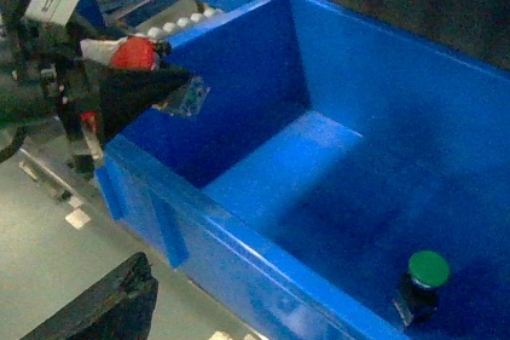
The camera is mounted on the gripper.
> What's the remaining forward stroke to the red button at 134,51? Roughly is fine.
The red button at 134,51 is 266 millimeters ahead.
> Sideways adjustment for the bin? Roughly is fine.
Approximately 33 millimeters left.
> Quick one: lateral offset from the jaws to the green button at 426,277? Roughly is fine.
Roughly 90 millimeters right for the green button at 426,277.
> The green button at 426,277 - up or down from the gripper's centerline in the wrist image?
Down.
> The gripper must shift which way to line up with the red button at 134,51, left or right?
It's left for the red button at 134,51.
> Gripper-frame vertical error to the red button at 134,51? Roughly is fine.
In the gripper's frame, the vertical correction needed to align with the red button at 134,51 is 36 millimeters down.
